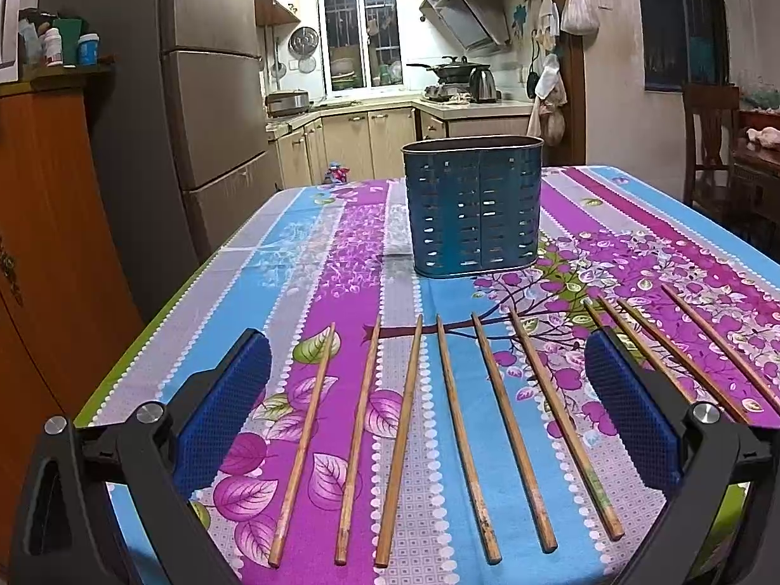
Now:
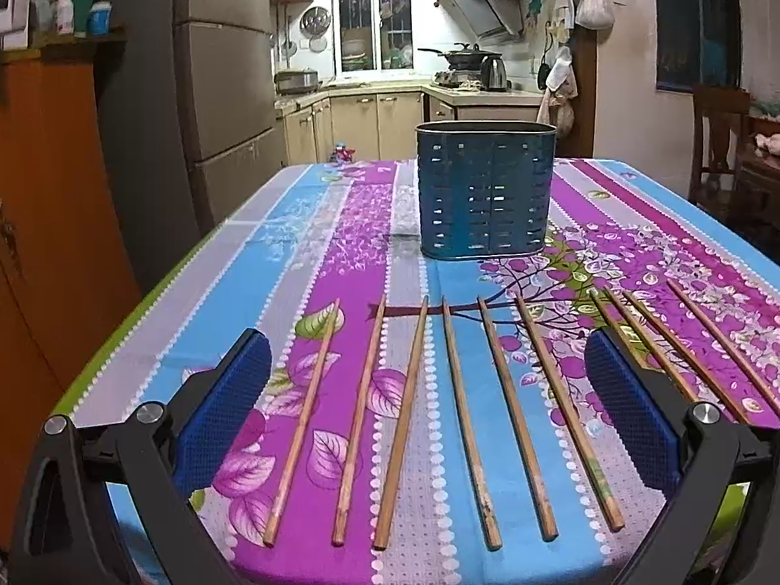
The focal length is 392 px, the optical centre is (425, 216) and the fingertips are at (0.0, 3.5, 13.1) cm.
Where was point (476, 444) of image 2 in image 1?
[474, 460]
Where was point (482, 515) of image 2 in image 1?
[480, 530]
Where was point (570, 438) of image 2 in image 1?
[567, 449]
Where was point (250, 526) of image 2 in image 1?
[255, 548]
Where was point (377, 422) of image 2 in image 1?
[376, 443]
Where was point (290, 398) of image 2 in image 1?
[289, 422]
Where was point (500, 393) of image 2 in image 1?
[496, 408]
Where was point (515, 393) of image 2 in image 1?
[511, 408]
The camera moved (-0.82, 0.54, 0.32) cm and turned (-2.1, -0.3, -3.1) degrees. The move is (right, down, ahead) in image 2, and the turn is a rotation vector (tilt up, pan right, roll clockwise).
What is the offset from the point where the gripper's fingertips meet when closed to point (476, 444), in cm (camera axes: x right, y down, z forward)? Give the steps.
Same point in image 1: (474, 460)
Lens distortion: too large to triangulate
Estimated depth: about 20.9 cm
Right of the camera: about 3.2 cm
Down from the camera: about 14.0 cm
From the fingertips = (right, down, depth) - fingertips = (3.2, 14.0, 20.9) - (0.0, 3.5, 13.1) = (3.2, 10.5, 7.8) cm
Is that point where the fingertips would close? no
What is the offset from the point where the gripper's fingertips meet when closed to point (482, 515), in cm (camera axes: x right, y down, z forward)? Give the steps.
Same point in image 1: (480, 530)
Lens distortion: too large to triangulate
Estimated depth: about 16.2 cm
Right of the camera: about 3.0 cm
Down from the camera: about 16.0 cm
From the fingertips = (right, down, depth) - fingertips = (3.0, 16.0, 16.2) - (0.0, 3.5, 13.1) = (3.0, 12.5, 3.1) cm
Is that point where the fingertips would close? no
